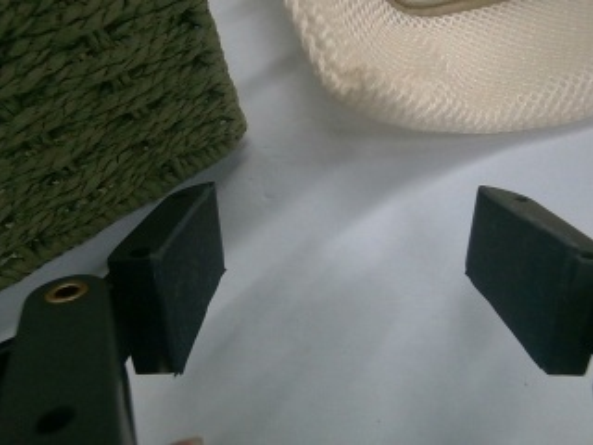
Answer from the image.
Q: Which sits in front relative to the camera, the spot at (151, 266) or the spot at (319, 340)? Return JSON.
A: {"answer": "spot at (151, 266)"}
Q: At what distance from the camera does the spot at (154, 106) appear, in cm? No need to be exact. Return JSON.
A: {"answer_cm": 12}
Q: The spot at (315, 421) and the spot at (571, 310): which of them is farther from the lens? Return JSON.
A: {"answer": "spot at (315, 421)"}
